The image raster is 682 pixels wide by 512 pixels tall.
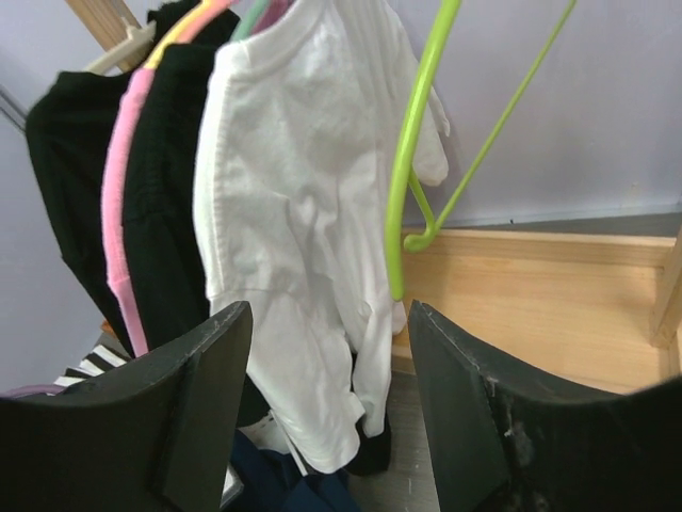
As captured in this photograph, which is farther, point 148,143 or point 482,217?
point 482,217

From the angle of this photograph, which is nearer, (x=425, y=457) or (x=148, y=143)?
(x=148, y=143)

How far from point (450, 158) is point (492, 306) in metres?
0.250

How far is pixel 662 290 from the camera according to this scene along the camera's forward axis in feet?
1.518

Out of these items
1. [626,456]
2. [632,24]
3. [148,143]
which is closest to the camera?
[626,456]

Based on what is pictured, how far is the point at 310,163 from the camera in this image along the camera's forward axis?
33.6 cm

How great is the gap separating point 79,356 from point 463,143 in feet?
2.922

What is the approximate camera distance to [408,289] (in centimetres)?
69.8

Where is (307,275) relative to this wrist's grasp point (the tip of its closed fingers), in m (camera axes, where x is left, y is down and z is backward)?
(0.021, -0.006, -0.194)

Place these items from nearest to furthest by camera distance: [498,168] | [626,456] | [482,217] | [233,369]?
[626,456] < [233,369] < [498,168] < [482,217]

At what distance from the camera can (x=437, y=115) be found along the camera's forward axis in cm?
62.4

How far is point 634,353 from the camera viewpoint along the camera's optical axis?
515mm

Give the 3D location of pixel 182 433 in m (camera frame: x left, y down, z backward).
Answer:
(0.031, 0.035, -0.084)

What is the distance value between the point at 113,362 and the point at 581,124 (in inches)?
36.16

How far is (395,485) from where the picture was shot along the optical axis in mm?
517

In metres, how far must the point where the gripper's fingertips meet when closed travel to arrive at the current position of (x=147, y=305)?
0.187

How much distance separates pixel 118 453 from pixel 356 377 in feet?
1.330

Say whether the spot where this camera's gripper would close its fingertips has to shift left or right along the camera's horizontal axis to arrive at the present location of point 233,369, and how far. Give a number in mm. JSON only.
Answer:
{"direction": "left", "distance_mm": 28}

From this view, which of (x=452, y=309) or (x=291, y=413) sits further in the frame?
(x=452, y=309)

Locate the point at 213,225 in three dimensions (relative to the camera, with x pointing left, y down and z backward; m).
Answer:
(0.073, -0.021, -0.249)

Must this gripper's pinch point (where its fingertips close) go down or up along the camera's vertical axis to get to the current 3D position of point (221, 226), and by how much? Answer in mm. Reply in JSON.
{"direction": "up", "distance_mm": 38}

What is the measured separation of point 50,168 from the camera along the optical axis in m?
0.310

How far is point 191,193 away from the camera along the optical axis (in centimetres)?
28.9

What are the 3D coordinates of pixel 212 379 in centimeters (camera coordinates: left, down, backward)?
(3.1, 2.9, -10.4)

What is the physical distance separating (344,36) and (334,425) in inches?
13.14

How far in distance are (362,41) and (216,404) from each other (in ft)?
1.218

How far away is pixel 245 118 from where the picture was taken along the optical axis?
10.60 inches
